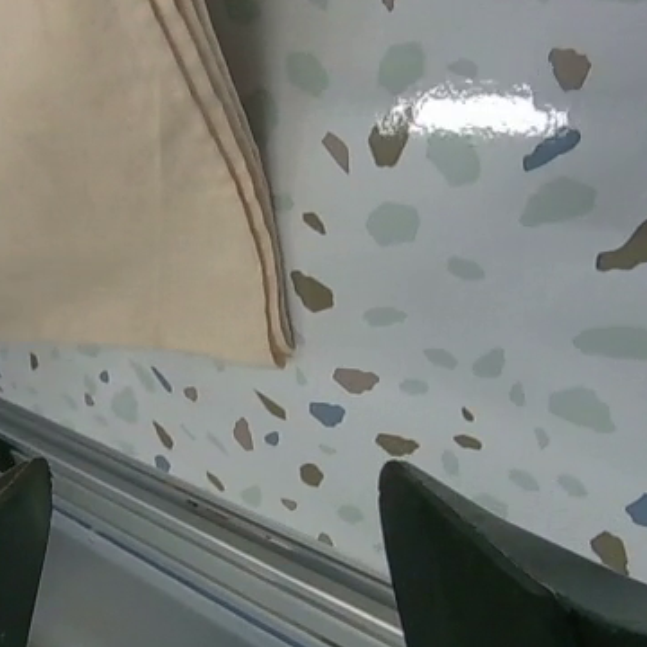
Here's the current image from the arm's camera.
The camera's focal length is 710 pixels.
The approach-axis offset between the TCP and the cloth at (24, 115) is 0.126 metres.
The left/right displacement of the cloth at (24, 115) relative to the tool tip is 0.061 metres to the left.
